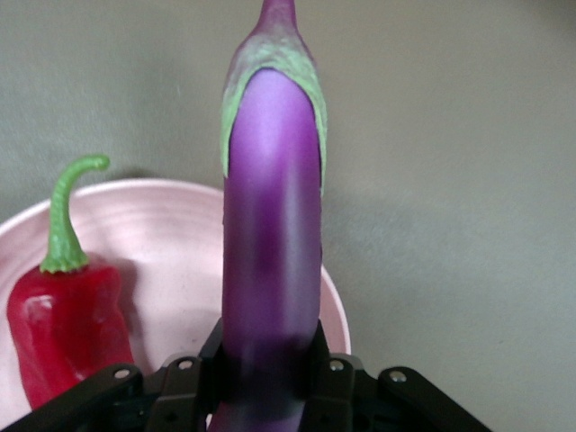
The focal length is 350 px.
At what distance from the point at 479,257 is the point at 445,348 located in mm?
67

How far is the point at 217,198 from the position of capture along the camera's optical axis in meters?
0.163

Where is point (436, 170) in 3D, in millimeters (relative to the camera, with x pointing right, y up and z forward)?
(95, 32, 226)

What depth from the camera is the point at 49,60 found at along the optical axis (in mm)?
165

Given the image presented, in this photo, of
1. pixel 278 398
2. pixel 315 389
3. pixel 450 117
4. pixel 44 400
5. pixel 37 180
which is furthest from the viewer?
pixel 450 117

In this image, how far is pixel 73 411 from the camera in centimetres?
9.2

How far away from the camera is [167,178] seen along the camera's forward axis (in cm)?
18.4

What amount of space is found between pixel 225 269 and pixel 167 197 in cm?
6.3

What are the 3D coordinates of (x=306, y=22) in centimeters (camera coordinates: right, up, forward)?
(0.9, 11.1, 19.6)

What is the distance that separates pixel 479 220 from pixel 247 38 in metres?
0.198

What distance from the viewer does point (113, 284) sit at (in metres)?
0.156

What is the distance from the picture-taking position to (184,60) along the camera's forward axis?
18.1cm

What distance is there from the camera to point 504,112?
9.28 inches

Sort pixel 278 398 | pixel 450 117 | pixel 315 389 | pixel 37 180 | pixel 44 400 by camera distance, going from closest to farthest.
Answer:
pixel 315 389 < pixel 278 398 < pixel 44 400 < pixel 37 180 < pixel 450 117

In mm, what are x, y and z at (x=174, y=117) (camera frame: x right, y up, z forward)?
(-61, 54, 182)

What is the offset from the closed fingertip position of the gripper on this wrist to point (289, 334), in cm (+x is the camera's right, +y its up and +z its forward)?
(1.0, 2.4, -4.7)

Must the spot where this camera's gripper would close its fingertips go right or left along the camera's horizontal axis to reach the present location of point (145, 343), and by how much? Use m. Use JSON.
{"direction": "left", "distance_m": 0.066}

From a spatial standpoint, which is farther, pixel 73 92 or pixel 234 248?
pixel 73 92

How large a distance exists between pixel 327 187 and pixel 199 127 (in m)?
0.079

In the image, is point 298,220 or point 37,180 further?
point 37,180

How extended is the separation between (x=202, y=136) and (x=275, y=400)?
133 millimetres

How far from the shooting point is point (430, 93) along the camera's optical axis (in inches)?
8.65

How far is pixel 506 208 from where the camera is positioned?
24.3cm

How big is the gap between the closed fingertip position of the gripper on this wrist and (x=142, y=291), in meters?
0.073

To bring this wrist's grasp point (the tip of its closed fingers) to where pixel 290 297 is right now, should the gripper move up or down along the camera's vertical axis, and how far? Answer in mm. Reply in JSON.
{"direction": "up", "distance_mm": 37}

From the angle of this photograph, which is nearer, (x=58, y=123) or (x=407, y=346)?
(x=58, y=123)

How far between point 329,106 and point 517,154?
0.142 meters
